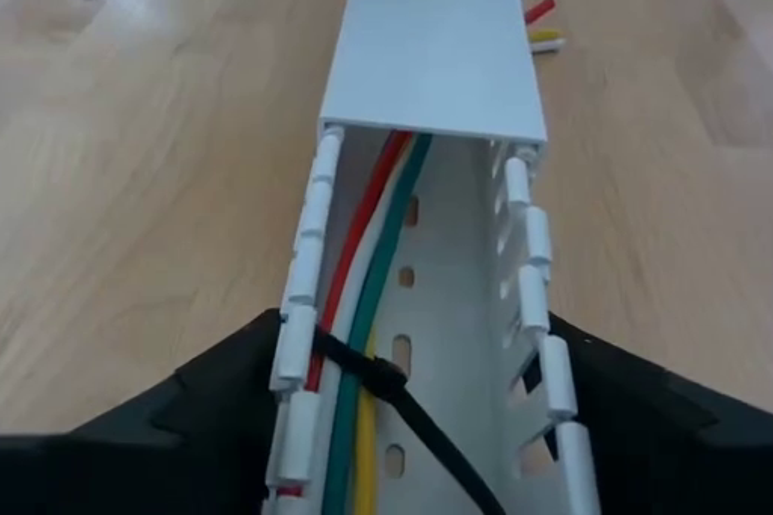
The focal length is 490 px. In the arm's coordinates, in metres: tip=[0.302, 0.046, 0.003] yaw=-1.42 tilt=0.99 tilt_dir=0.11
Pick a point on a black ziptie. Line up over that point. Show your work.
Black ziptie: at (369, 378)
Spot straight below the gripper: (407, 341)
Gap right in the image ≈ -0.009 m
Gap up in the image ≈ -0.012 m
Image right, in the arm's axes = (cos(yaw), sin(yaw)) = (cos(-1.42), sin(-1.42)) = (0.150, -0.989)
Image up, in the arm's axes = (-sin(yaw), cos(yaw)) = (0.989, 0.150)
Move = gap right · image right + gap up · image up = -0.009 · (0.150, -0.989) + (-0.012) · (0.989, 0.150) = (-0.013, 0.007) m
Target = tip + move = (0.302, 0.046) + (-0.013, 0.007) = (0.289, 0.053) m
Distance to move = √((-0.013)² + 0.007²) = 0.015 m
Lined up before moving (within 0.02 m)? 0.015 < 0.02, so yes
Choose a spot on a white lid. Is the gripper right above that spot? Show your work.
White lid: at (437, 47)
Spot straight below the gripper: (407, 341)
Gap right in the image ≈ 0.007 m
Gap up in the image ≈ 0.065 m
Image right, in the arm's axes = (cos(yaw), sin(yaw)) = (cos(-1.42), sin(-1.42)) = (0.150, -0.989)
Image up, in the arm's axes = (-sin(yaw), cos(yaw)) = (0.989, 0.150)
Move = gap right · image right + gap up · image up = 0.007 · (0.150, -0.989) + 0.065 · (0.989, 0.150) = (0.065, 0.003) m
Target = tip + move = (0.302, 0.046) + (0.065, 0.003) = (0.367, 0.049) m
Distance to move = √(0.065² + 0.003²) = 0.065 m
Lined up (within 0.02 m)? 0.065 ≥ 0.02, so no
